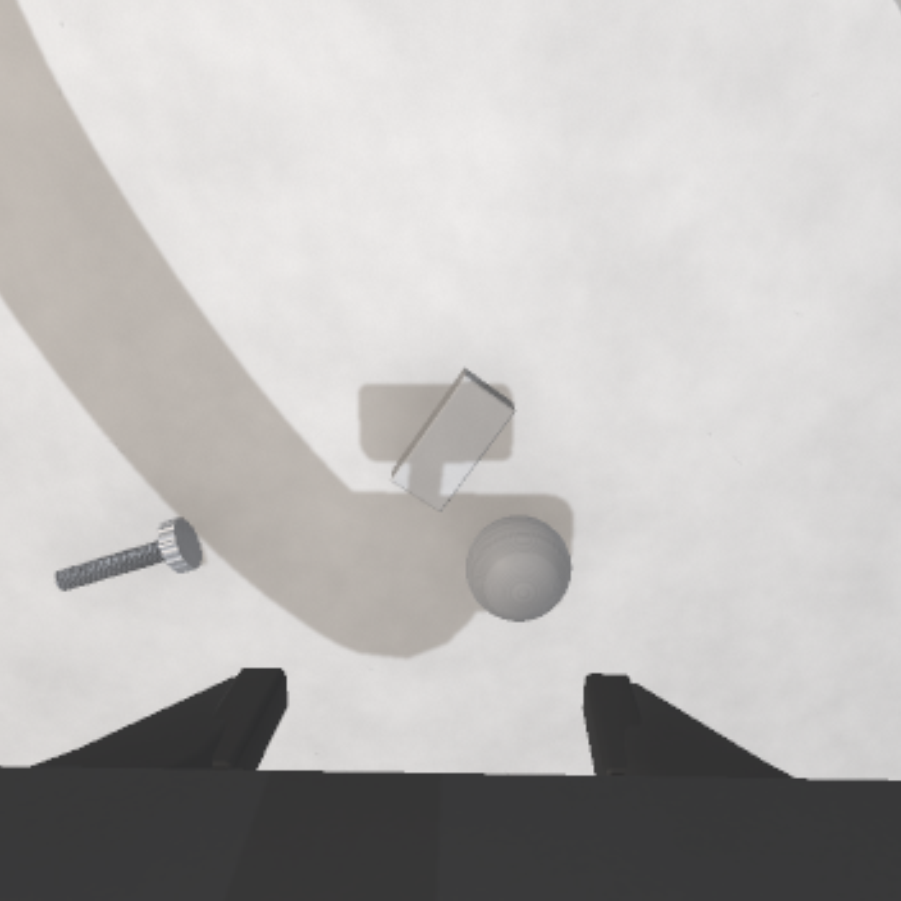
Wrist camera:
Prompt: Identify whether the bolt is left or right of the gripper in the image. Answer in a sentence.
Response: The answer is left.

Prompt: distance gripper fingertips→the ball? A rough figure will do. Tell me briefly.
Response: Looks like 0.26 m.

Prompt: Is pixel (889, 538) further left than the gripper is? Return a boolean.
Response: false

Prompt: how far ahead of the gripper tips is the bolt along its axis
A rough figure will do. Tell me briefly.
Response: 0.26 m or so.

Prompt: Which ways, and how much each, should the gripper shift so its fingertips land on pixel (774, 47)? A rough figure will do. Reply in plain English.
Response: 0.13 m right, 0.16 m up and 0.28 m forward from the fingertips.

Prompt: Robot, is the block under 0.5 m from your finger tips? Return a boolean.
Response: true

